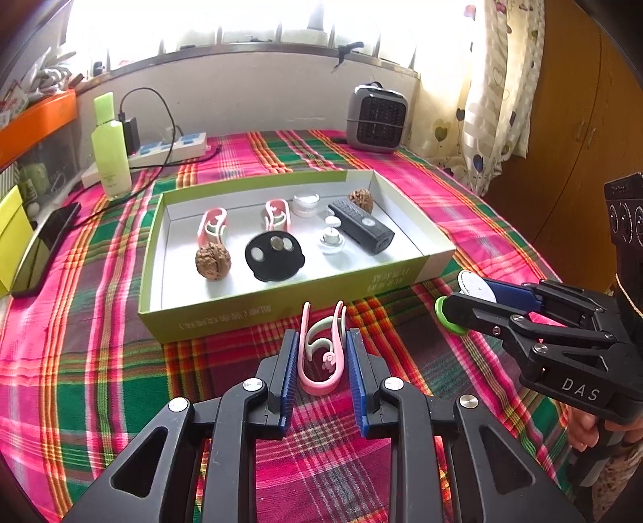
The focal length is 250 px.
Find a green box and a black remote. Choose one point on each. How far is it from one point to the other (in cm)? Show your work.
Green box: at (281, 306), depth ≈ 15.2 cm
Black remote: at (360, 225), depth ≈ 21.3 cm
Difference across the image ≈ 8.5 cm
Depth difference = 21.3 - 15.2 = 6.1 cm
Total distance = sqrt(difference across the image^2 + depth difference^2) = sqrt(8.5^2 + 6.1^2) = 10.5 cm
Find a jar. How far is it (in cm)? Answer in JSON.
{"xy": [477, 285], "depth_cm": 13.6}
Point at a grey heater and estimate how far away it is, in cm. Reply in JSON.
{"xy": [376, 119], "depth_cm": 38.7}
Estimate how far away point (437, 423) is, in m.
0.061
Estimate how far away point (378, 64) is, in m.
0.493
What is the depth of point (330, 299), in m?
0.169
